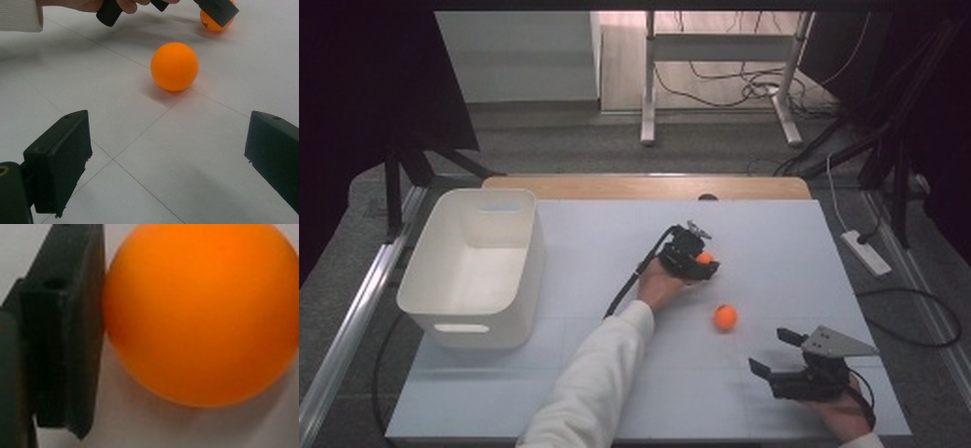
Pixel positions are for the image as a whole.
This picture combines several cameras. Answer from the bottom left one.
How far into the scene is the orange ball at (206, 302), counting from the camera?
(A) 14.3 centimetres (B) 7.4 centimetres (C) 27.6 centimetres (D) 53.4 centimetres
B

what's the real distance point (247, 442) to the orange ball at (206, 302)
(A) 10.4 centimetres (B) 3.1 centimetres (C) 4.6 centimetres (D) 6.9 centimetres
C

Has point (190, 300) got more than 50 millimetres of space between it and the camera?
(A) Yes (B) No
A

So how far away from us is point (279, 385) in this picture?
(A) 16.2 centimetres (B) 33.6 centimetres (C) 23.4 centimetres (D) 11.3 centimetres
D

